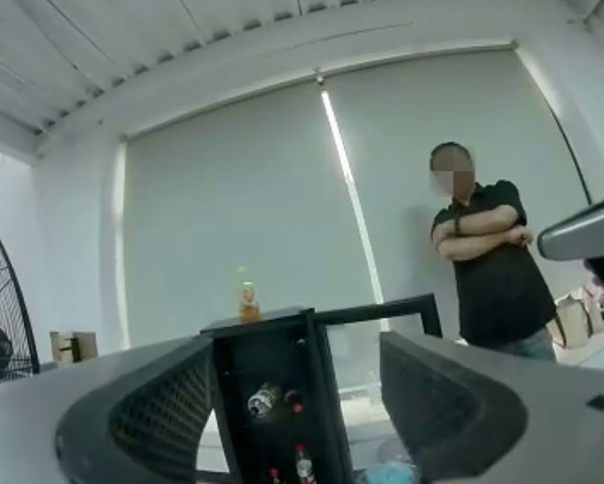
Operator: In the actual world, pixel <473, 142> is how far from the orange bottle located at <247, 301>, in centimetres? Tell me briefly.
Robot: Straight-line distance, pixel <473, 142> to the orange bottle located at <247, 301>: 170.6cm.
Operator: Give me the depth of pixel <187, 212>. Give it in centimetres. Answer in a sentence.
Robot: In this image, the depth of pixel <187, 212> is roughly 175.1cm.
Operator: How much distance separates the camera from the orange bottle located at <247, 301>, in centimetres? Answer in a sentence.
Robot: Along the camera's viewing axis, the orange bottle located at <247, 301> is 101.4cm out.
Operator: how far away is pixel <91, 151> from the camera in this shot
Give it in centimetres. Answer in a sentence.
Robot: Seen from the camera, pixel <91, 151> lies at a depth of 176.5cm.
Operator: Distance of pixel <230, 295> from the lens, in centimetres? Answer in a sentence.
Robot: In this image, the depth of pixel <230, 295> is roughly 163.3cm.
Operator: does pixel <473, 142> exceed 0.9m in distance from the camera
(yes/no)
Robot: yes
